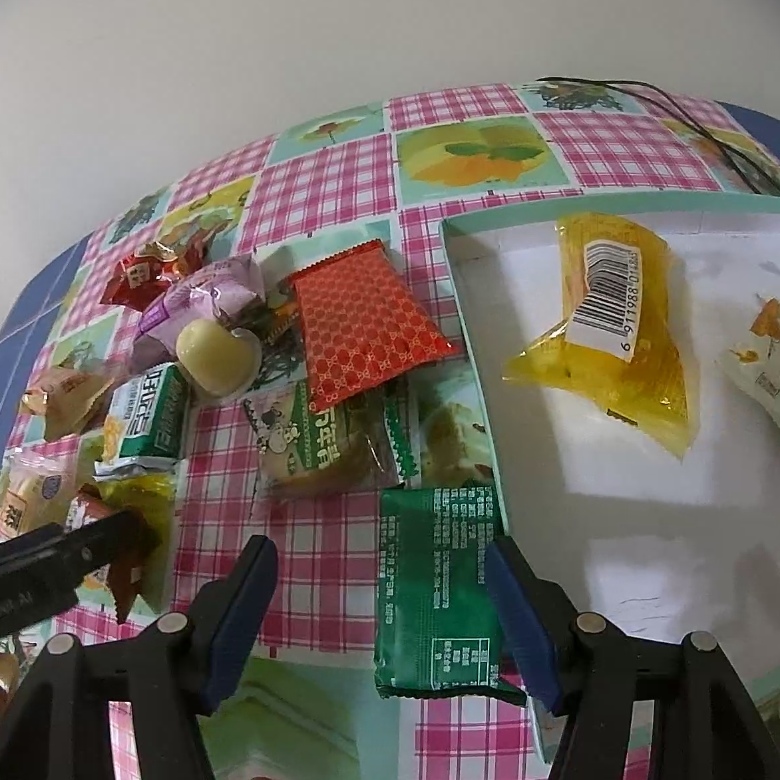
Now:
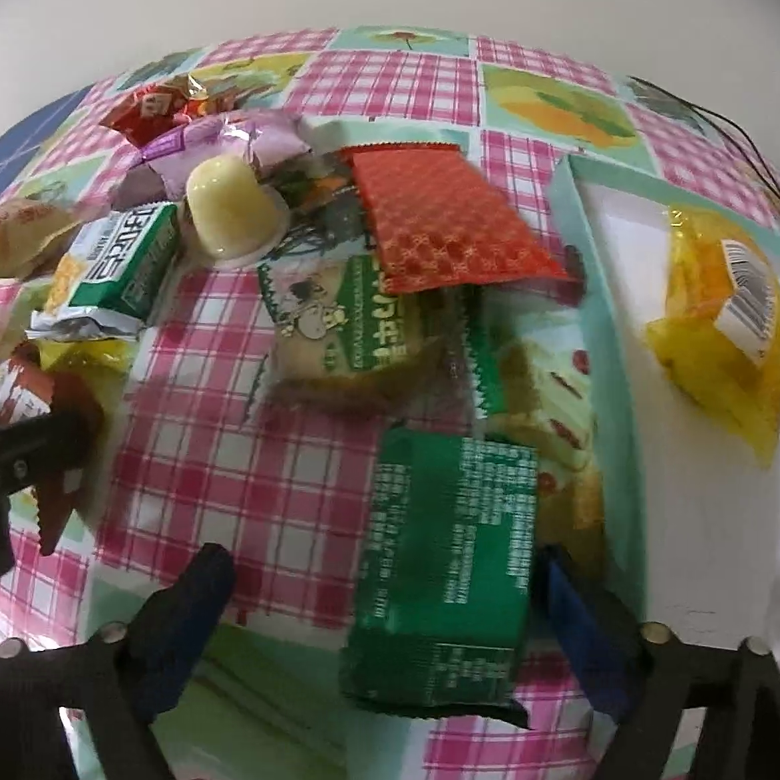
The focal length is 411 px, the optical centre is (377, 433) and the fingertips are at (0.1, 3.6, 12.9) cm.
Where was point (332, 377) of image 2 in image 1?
[295, 478]
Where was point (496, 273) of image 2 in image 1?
[391, 369]
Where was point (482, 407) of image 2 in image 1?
[401, 474]
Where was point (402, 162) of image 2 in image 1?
[330, 279]
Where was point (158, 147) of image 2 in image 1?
[149, 319]
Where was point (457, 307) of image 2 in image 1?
[379, 398]
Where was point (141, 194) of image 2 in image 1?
[150, 356]
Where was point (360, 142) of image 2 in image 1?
[302, 263]
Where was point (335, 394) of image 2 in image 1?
[307, 486]
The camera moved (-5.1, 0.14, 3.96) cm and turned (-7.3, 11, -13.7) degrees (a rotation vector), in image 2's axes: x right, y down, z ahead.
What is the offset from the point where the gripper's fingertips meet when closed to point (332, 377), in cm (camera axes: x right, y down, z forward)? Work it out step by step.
In image 1: (295, 478)
Lens distortion: small
With the camera's turn undone = (295, 478) rotated by (7.3, -11, 13.7) degrees = (207, 395)
Shift in x = 207 − 332 = -125 px
Pixels from centre = 207 − 377 = -170 px
Depth = (focal length × move right − pixels from centre × move ahead) / shift = (411 × (-5.1) − (-170) × 3.96) / (-125) = (-2096.1 − (-673.2)) / (-125) = -1422.9 / (-125) = 11.4 cm
Right of the camera = (x − centre x) × depth / focal length = (332 − 377) × 11.4 / 411 = -1.2 cm
Down from the camera = (y − centre y) × depth / focal length = (377 − 433) × 11.4 / 411 = -1.6 cm
Offset = (right, down, depth) − fingertips = (-1.2, -1.6, 11.4) − (0.1, 3.6, 12.9) = (-1.3, -5.2, -1.5) cm
Is that point where the fingertips would close? no
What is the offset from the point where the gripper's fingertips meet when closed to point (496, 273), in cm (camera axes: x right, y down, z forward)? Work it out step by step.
In image 1: (391, 369)
Lens distortion: large, but it has little effect on this depth
With the camera's turn undone = (391, 369) rotated by (7.3, -11, 13.7) degrees = (333, 309)
Shift in x = 333 − 496 = -163 px
Pixels from centre = 333 − 377 = -44 px
Depth = (focal length × move right − pixels from centre × move ahead) / shift = (411 × (-5.1) − (-44) × 3.96) / (-163) = (-2096.1 − (-174.24)) / (-163) = -1921.86 / (-163) = 11.8 cm
Right of the camera ≈ 3.8 cm
Down from the camera ≈ -5.0 cm
Offset = (right, down, depth) − fingertips = (3.8, -5.0, 11.8) − (0.1, 3.6, 12.9) = (3.7, -8.6, -1.1) cm
Is that point where the fingertips would close? no
